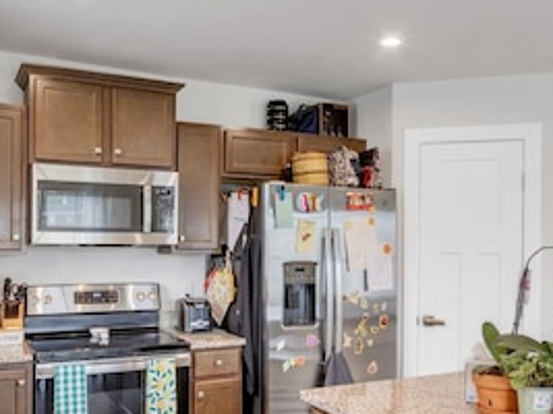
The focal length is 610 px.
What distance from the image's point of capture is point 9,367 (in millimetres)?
2790

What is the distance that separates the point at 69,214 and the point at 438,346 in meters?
2.35

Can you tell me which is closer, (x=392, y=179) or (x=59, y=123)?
(x=59, y=123)

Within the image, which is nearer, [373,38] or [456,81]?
[373,38]

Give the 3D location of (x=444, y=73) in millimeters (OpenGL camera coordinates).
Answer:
(1031, 805, -3803)

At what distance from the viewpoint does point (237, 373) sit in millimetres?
3332

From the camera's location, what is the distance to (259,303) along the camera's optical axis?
338 centimetres

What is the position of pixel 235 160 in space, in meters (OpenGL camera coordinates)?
(-0.25, 0.27, -3.78)

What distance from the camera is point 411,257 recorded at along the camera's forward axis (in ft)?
12.7

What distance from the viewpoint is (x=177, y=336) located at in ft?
11.4

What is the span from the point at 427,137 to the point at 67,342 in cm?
248

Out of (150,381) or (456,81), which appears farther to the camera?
(456,81)

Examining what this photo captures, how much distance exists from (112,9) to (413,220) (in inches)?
84.4

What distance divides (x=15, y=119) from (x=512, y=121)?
9.43 feet

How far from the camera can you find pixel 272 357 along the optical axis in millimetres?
3339

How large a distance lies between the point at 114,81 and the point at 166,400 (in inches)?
67.5

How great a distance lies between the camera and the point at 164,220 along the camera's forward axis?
3.46 meters

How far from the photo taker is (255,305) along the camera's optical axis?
3.40 meters

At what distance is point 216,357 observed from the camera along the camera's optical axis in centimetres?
328

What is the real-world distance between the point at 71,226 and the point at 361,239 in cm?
165

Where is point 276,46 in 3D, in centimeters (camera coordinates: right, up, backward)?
(0, 85, -335)
